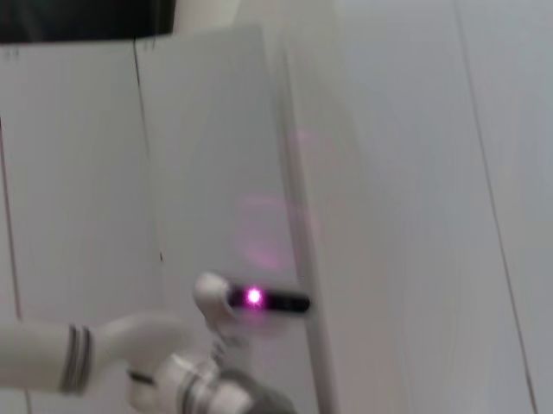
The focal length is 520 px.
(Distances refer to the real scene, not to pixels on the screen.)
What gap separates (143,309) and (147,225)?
160mm

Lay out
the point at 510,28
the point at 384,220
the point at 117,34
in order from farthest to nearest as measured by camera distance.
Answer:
the point at 117,34, the point at 384,220, the point at 510,28

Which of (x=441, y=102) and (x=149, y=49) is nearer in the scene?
(x=441, y=102)

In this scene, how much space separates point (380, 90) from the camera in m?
0.751

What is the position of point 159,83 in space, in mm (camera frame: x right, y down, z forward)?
(-243, -248, 1040)

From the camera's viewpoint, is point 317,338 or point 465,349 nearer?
point 465,349

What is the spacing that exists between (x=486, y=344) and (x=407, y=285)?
154 millimetres

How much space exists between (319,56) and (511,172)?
45.9 cm

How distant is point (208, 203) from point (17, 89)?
0.426 meters

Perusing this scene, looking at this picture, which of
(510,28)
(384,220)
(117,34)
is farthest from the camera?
(117,34)

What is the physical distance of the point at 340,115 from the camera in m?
0.871

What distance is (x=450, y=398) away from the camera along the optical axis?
2.334 ft

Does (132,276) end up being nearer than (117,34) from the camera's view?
Yes

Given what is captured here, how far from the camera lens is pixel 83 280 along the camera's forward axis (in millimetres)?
1001

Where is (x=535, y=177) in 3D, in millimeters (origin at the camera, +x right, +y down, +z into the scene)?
(253, -31, 528)

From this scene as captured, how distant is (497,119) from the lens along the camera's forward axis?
561mm

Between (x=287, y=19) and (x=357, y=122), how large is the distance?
0.319 m

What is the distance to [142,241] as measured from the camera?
1.015m

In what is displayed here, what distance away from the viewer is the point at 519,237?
22.08 inches

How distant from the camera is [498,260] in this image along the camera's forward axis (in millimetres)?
593

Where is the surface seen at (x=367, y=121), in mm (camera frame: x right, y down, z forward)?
(130, -133, 797)

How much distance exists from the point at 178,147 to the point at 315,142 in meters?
0.274

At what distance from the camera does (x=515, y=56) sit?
0.523 metres
